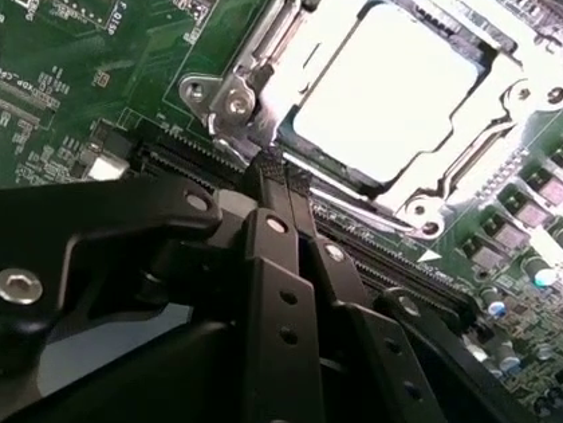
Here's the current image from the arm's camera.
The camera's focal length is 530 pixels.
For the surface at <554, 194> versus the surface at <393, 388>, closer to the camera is the surface at <393, 388>.
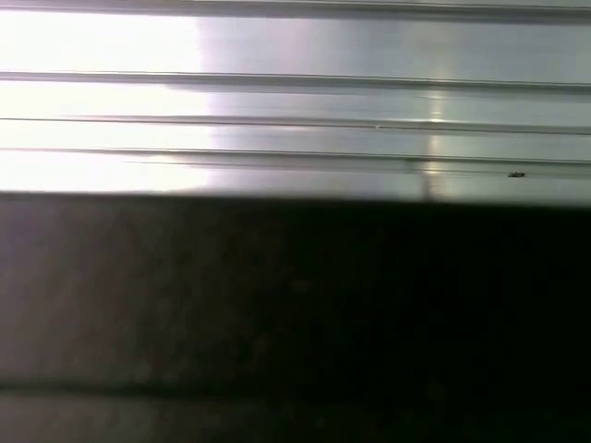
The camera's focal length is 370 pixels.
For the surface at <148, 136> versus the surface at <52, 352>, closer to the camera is the surface at <52, 352>.
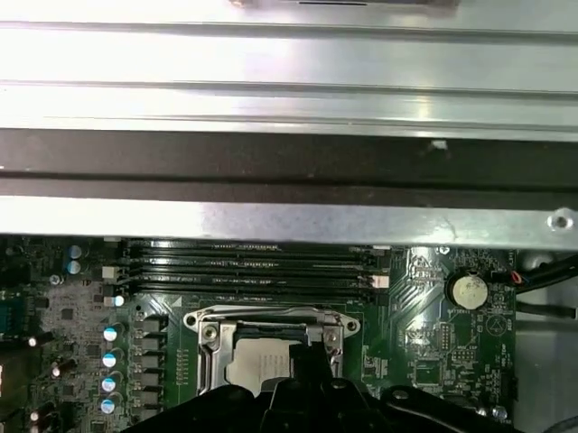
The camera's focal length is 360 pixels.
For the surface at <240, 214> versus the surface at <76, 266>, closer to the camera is the surface at <240, 214>.
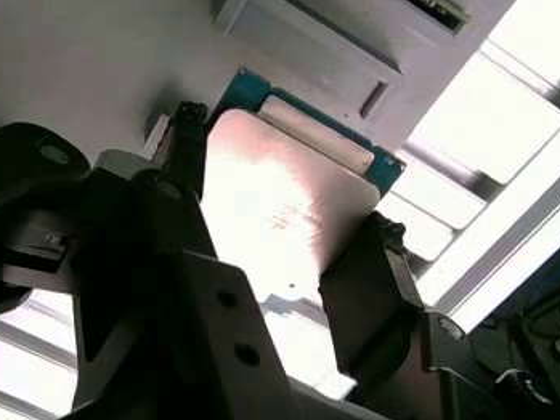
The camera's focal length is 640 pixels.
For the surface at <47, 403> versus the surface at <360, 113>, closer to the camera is the surface at <360, 113>.
